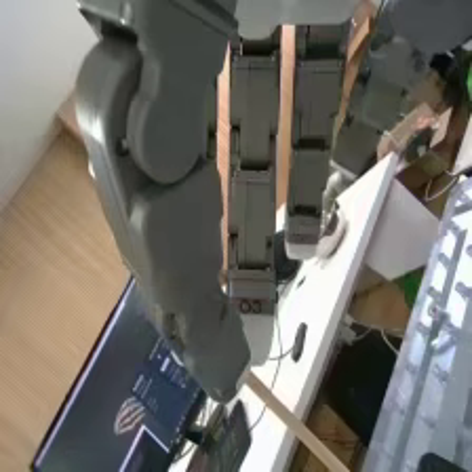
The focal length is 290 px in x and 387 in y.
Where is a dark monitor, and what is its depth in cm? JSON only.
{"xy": [121, 390], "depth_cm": 81.2}
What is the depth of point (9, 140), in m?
2.053
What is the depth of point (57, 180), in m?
2.542
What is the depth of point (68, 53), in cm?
209.2
